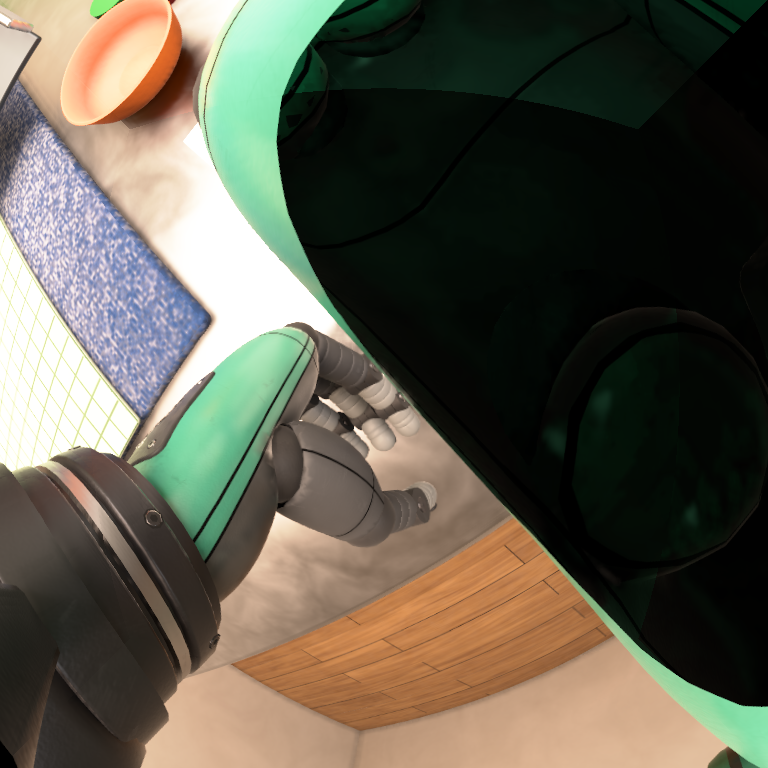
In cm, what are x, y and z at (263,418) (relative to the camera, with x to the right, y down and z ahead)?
(-3.1, 0.9, 9.4)

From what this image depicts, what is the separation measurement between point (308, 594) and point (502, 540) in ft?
3.573

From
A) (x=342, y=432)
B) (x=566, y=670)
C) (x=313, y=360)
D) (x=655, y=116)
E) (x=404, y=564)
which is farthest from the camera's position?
(x=566, y=670)

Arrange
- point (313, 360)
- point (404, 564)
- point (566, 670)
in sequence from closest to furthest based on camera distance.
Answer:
1. point (313, 360)
2. point (404, 564)
3. point (566, 670)

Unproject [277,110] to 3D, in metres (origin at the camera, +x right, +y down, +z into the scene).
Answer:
(-0.005, -0.013, 0.014)

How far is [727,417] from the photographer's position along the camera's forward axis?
0.016 metres

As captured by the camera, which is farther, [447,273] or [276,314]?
[276,314]

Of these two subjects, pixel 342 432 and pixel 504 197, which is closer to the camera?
pixel 504 197

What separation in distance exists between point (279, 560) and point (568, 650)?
191.7cm

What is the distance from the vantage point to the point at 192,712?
1.301 m

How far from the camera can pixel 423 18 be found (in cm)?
3.6

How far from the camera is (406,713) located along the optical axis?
1.714 m

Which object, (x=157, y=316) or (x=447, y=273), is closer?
(x=447, y=273)

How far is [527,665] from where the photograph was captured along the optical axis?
1454 mm

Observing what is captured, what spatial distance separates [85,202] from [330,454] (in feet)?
0.938

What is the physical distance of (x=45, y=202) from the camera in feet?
0.666

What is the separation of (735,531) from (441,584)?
1.502 m

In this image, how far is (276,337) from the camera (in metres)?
0.123

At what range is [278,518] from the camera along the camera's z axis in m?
0.276

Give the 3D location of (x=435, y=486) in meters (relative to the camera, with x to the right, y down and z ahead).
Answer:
(0.036, 0.071, 0.252)

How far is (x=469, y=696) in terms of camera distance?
158.9 cm

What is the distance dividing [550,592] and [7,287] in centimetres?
175.7

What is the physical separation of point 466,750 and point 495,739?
0.624ft
